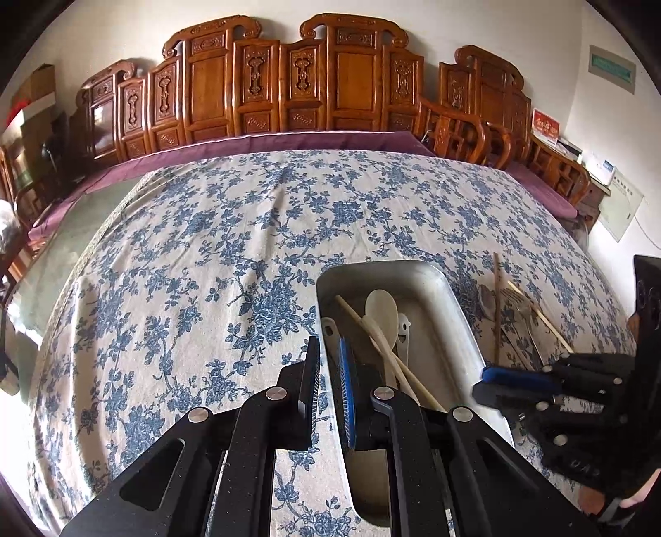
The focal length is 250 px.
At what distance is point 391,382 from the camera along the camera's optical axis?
0.20 metres

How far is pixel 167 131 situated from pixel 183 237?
3.610 ft

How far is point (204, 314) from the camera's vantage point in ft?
0.81

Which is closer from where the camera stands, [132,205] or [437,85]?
[132,205]

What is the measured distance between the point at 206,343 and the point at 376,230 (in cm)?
26.1

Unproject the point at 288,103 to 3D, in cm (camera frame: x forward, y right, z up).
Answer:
(95.5, -19.2, 82.4)

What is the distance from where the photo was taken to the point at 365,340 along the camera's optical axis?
0.23 metres

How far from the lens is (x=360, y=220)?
1.195ft

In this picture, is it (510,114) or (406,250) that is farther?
(510,114)

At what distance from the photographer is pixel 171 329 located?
0.23 meters

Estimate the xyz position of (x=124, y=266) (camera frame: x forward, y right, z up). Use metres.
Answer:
(0.285, -0.304, 0.022)

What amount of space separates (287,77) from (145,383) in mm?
1248

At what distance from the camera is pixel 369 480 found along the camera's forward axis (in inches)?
5.94

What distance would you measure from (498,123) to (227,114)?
1482 millimetres

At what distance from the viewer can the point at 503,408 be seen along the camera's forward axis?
0.363 feet

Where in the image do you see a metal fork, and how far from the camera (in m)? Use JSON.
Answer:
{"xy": [523, 314], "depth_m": 0.261}

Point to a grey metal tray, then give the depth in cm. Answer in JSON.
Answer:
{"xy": [450, 306], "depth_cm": 21.1}

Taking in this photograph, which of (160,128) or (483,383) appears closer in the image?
(483,383)

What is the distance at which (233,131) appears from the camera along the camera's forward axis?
39.39 inches
